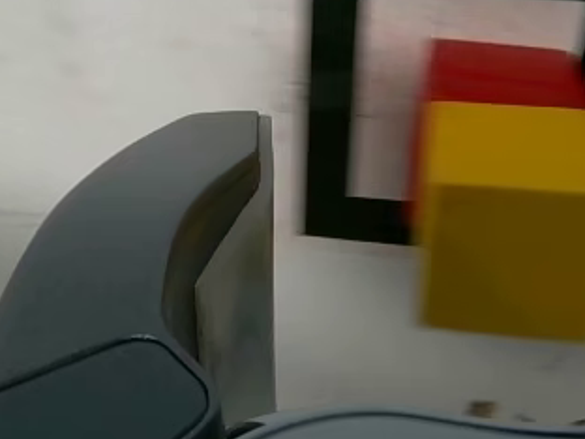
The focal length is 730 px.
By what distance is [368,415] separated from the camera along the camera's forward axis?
6.4cm

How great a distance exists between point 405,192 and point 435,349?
6.8cm

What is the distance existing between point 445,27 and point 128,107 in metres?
0.100

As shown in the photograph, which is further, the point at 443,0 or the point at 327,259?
the point at 327,259

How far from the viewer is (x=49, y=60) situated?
22.5 cm

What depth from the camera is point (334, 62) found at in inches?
8.44

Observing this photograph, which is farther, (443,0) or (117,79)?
(117,79)

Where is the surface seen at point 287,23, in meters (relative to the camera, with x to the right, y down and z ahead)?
(-0.002, -0.056, 0.209)

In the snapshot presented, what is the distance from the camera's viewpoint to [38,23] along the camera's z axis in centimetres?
21.9

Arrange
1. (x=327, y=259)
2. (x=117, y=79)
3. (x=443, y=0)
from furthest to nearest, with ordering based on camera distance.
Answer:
(x=327, y=259)
(x=117, y=79)
(x=443, y=0)

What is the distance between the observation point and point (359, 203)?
24.0cm

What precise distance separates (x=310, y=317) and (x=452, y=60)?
113mm

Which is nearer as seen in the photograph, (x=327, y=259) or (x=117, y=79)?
(x=117, y=79)

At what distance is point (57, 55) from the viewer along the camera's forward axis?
0.224 metres

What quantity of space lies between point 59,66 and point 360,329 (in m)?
0.139

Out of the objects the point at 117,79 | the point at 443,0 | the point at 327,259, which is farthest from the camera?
the point at 327,259

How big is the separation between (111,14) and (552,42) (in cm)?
12.5

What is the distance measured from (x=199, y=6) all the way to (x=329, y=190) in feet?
0.233

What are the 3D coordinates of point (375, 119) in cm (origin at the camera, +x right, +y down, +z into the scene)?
(2.5, -3.0, 22.3)

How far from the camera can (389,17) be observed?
20.5cm

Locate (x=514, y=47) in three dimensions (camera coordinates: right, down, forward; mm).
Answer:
(61, -47, 204)

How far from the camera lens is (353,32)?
8.21 inches

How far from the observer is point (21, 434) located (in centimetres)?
6.6
